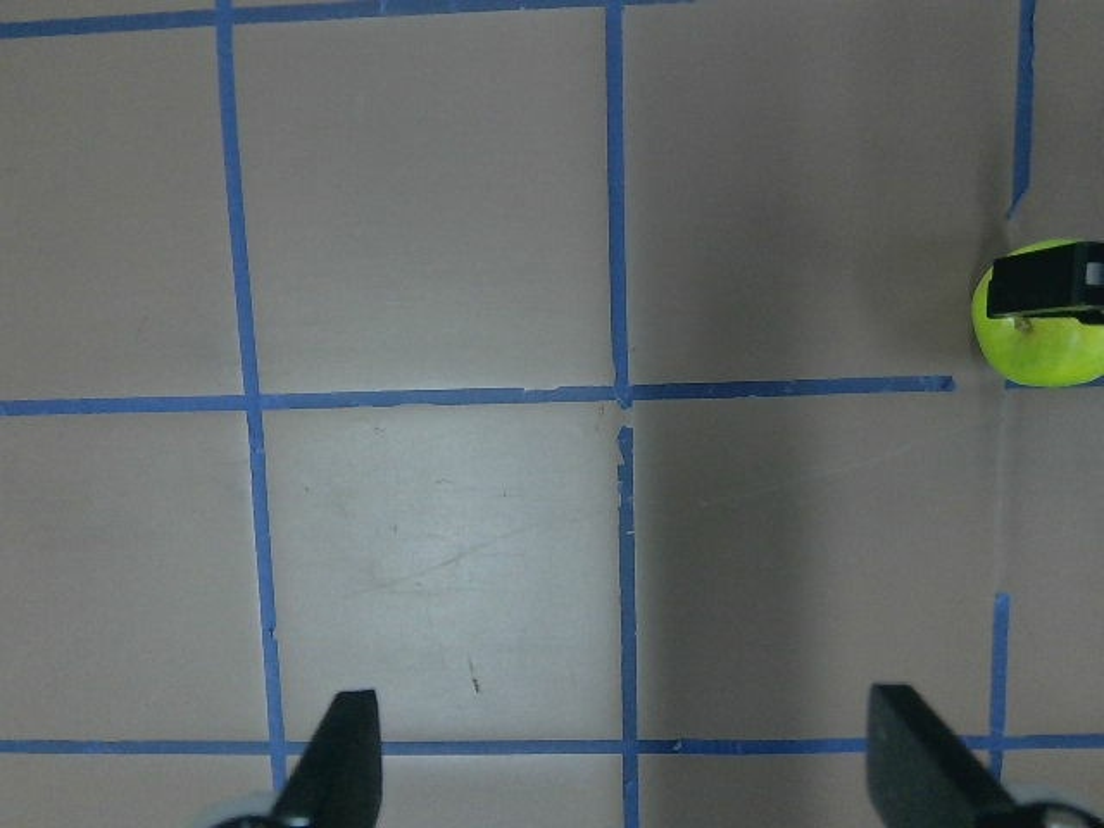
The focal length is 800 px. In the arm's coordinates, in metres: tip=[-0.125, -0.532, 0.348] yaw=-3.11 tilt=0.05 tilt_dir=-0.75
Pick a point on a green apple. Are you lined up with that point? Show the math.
Green apple: pixel (1044, 352)
Where the gripper would land: (600, 463)
Error right in the picture ≈ 0.242 m
Error up in the picture ≈ 0.065 m
Picture right, in the arm's axes = (cos(yaw), sin(yaw)) = (cos(-3.11), sin(-3.11)) = (-1.000, -0.032)
Picture up, in the arm's axes = (-sin(yaw), cos(yaw)) = (0.032, -1.000)
Move = error right × picture right + error up × picture up = 0.242 × (-1.000, -0.032) + 0.065 × (0.032, -1.000) = (-0.240, -0.073) m
New position = tip + move = (-0.125, -0.532) + (-0.240, -0.073) = (-0.365, -0.605) m
Length of the move = √((-0.240)² + (-0.073)²) = 0.251 m
Lined up (within 0.02 m)? 0.251 ≥ 0.02, so no
